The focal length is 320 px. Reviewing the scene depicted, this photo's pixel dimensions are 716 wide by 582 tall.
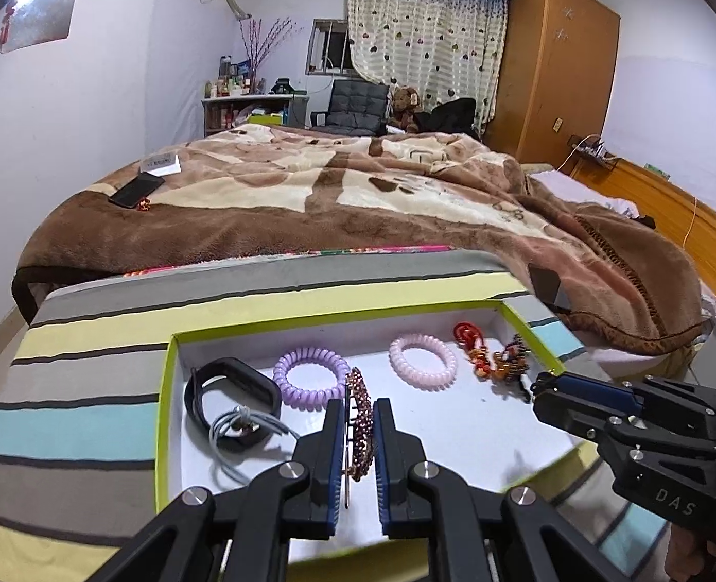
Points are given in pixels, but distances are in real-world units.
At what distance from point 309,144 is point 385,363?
3.848 ft

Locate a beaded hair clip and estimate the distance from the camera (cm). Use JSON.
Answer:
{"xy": [360, 426], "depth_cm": 11.4}

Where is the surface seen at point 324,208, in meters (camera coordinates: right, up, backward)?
(-0.069, 0.170, -0.638)

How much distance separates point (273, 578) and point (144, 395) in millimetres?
193

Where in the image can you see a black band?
(230, 392)

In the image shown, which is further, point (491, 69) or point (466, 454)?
point (491, 69)

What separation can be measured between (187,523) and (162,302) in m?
0.255

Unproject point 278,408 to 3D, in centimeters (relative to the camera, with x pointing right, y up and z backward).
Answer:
(-4.8, -6.9, -17.5)

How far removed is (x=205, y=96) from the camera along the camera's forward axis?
1.910 meters

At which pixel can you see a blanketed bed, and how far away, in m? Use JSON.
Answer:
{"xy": [362, 189], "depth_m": 0.766}

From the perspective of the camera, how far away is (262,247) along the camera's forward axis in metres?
0.472

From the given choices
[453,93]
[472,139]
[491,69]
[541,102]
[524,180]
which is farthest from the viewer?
[453,93]

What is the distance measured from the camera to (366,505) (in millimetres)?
143

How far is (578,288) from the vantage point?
0.541 meters

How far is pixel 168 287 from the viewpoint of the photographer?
27.4 cm

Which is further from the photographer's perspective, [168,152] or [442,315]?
[168,152]

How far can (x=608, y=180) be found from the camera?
125.2 centimetres

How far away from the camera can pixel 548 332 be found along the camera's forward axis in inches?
11.58

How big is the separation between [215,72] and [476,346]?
2.756 m

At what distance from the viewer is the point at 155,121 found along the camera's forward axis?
1.470 metres
